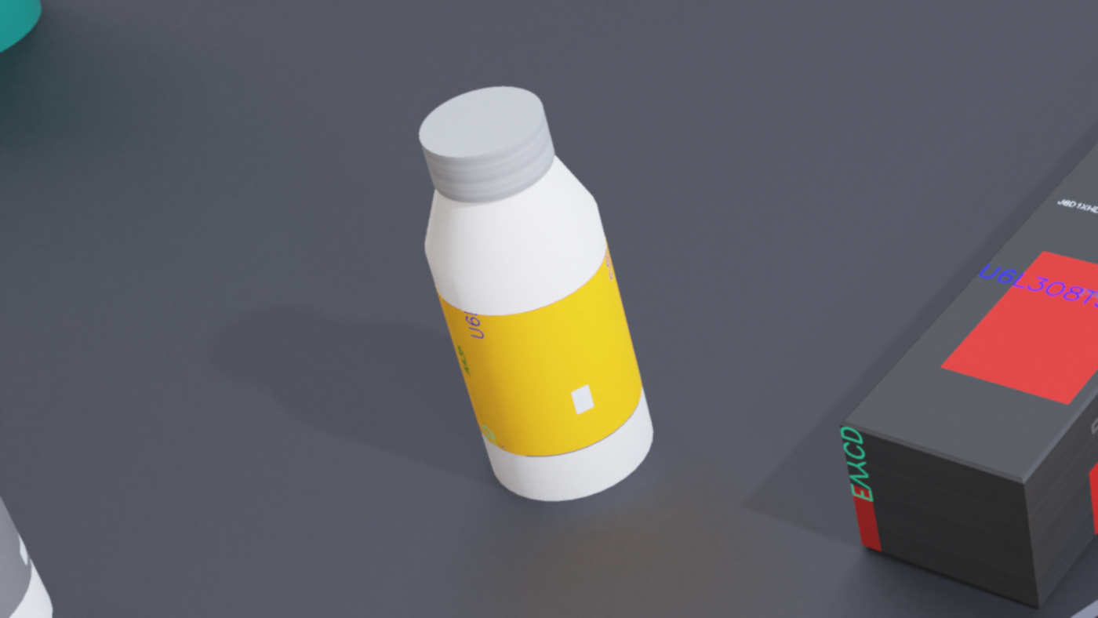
Estimate the camera's range to the bottle seen at (531,300). -> 0.525 meters
Estimate the camera's range to the point at (1025,539). -> 0.484 meters
Estimate the camera's range to the point at (198,439). -> 0.617 meters
Estimate the camera's range to the point at (464,557). -> 0.553 meters
Estimate the camera's range to the point at (547,12). -> 0.772 meters
Estimate the camera's range to the point at (972,520). -> 0.492 meters
